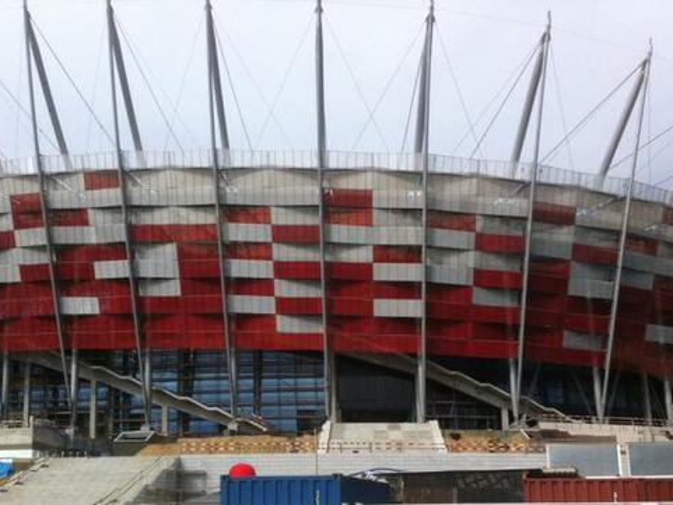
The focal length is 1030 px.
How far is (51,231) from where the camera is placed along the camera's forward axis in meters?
65.7

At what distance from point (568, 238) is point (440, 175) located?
9.43 metres

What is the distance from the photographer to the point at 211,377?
68.7m

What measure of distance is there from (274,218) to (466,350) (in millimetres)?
14900

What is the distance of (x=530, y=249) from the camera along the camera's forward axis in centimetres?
6544

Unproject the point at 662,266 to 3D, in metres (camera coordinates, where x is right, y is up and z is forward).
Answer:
(21.98, -0.94, 68.74)

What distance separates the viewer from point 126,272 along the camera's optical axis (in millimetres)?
65673

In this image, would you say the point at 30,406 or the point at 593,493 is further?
the point at 30,406

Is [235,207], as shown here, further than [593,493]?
Yes

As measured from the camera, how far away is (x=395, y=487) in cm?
3537

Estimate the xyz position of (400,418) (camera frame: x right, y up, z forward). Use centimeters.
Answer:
(427, -1103, 6792)

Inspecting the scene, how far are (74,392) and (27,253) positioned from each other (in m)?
9.43

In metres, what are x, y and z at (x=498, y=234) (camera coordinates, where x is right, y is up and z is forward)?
(10.43, 1.17, 65.73)

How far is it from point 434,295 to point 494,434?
1042 centimetres

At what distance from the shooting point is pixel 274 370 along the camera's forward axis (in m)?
68.5

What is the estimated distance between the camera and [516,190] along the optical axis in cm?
6546

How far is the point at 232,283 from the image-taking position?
65529mm

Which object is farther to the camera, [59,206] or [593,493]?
[59,206]

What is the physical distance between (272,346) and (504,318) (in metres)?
15.0

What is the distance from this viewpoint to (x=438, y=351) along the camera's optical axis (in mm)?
65626

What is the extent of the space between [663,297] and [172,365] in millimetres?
33463
